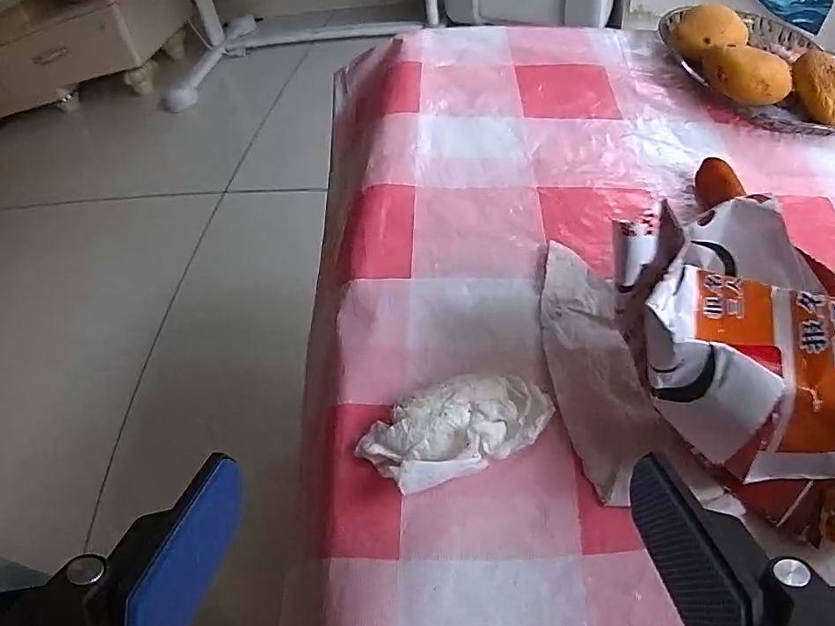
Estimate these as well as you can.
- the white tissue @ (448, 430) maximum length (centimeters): 5.8
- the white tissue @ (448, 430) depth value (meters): 0.157
